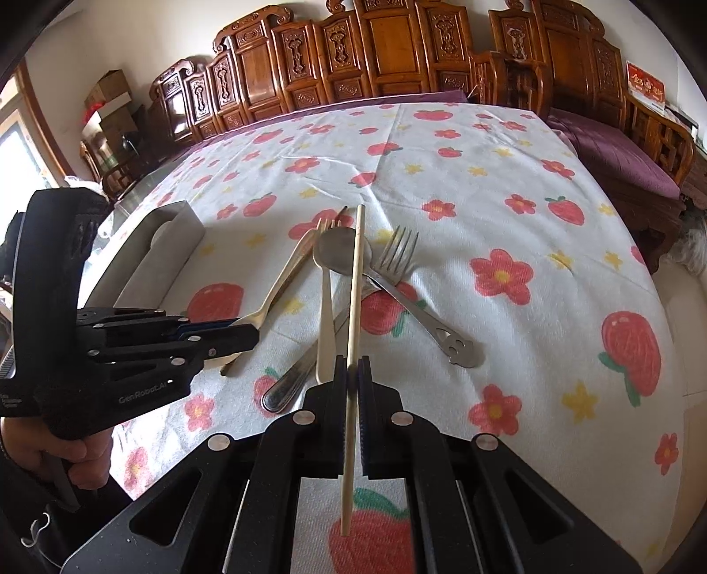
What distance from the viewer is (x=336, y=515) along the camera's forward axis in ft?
0.406

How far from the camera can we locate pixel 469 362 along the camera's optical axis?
164 millimetres

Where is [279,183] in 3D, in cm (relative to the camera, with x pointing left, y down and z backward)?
(10.7, -16.9, -36.7)

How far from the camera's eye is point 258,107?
1142mm

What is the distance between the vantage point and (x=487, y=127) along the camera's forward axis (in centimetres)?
36.9

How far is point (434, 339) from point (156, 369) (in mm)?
166

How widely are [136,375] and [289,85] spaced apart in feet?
4.804

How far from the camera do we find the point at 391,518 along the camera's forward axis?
0.384 ft

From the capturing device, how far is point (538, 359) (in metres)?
0.151

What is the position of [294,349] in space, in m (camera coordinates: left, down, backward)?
(0.043, 0.039, -0.199)

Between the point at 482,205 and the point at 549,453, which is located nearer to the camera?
the point at 549,453

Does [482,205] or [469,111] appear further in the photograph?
[469,111]

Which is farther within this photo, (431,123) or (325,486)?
(431,123)

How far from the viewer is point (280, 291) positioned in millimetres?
236

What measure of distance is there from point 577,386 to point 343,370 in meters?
0.161

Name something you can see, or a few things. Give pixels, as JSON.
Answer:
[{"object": "pale chopstick", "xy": [353, 318]}]

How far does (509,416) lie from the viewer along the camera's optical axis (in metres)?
0.136

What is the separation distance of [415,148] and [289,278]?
27.3 cm
